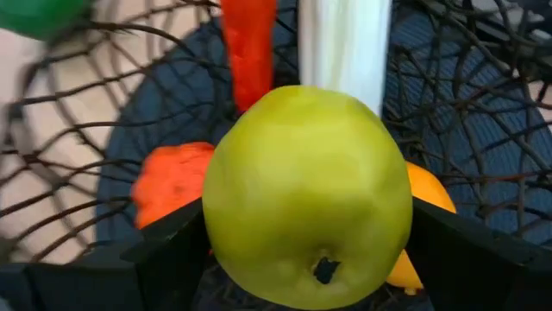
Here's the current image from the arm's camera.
<question>Which is nearer to us in this shot, the surface at column 198, row 66 or the surface at column 339, row 211?</question>
<answer>The surface at column 198, row 66 and the surface at column 339, row 211 differ in depth, and the closer of them is the surface at column 339, row 211.</answer>
<question>Distance from camera: which is greater, the surface at column 274, row 132 or the surface at column 228, row 46?</question>
<answer>Given the surface at column 274, row 132 and the surface at column 228, row 46, the farther one from the lens is the surface at column 228, row 46.</answer>
<question>please estimate depth for the surface at column 444, row 92
No need to be exact.</question>
<answer>The z-distance from the camera to the surface at column 444, row 92 is 22 centimeters.</answer>
<question>How far are the surface at column 358, row 212 and the surface at column 198, row 66 from each other? No need to be exact.</question>
<answer>The segment joining the surface at column 358, row 212 and the surface at column 198, row 66 has a length of 24 centimeters.</answer>
<question>Who's farther from the camera here, the surface at column 119, row 134 or the surface at column 358, row 212?</question>
<answer>Of the surface at column 119, row 134 and the surface at column 358, row 212, the one farther from the camera is the surface at column 119, row 134.</answer>
<question>how far is it the surface at column 274, row 132 to the surface at column 119, row 134
No need to be exact.</question>
<answer>The distance separating the surface at column 274, row 132 and the surface at column 119, row 134 is roughly 23 centimeters.</answer>
